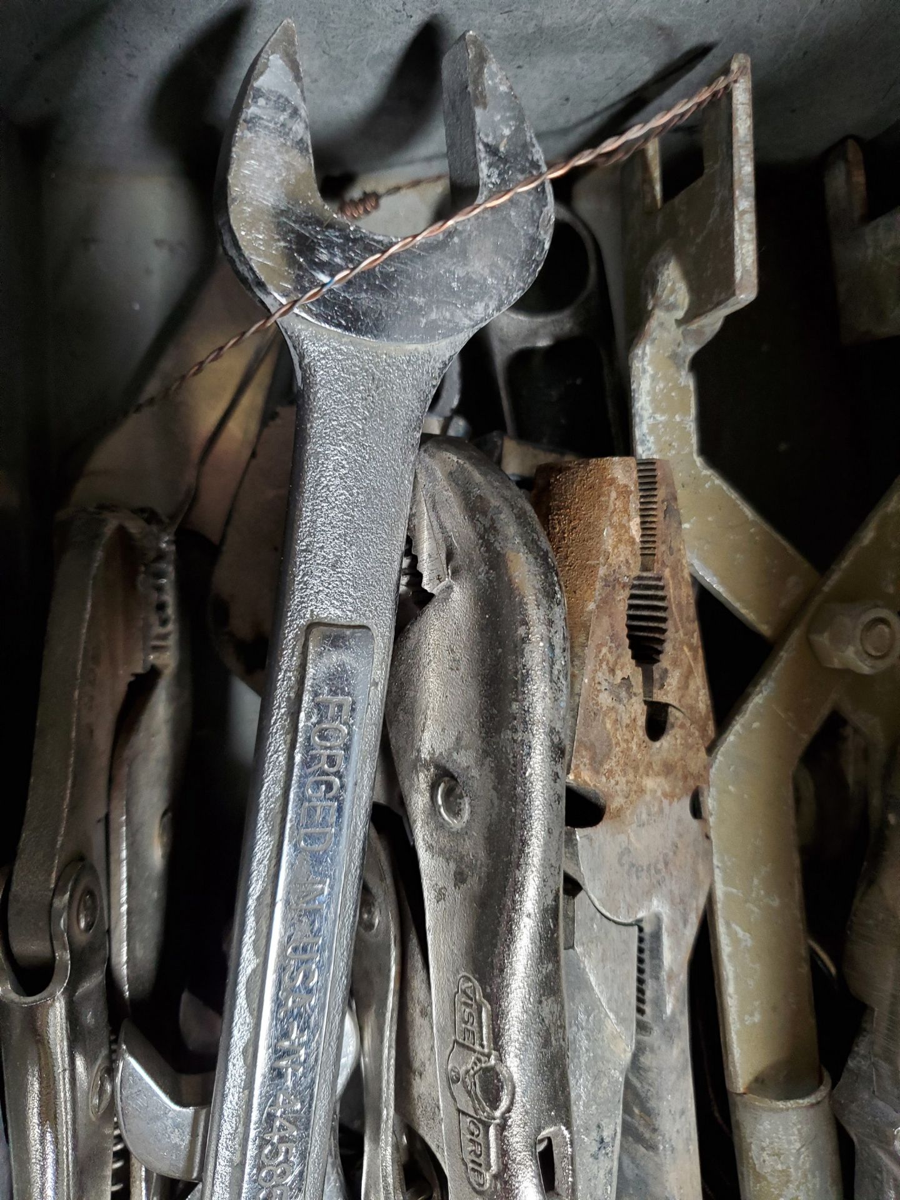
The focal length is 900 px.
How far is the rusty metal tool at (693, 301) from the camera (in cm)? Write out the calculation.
Edges: (703, 117), (773, 640)
Physical size across the line of sight ≈ 12.3 cm
Apparent size = sqrt((773 - 703)^2 + (640 - 117)^2) = 528 px
Distance = focal length * physical size / apparent size = 900 * 12.3 / 528 = 21.0 cm
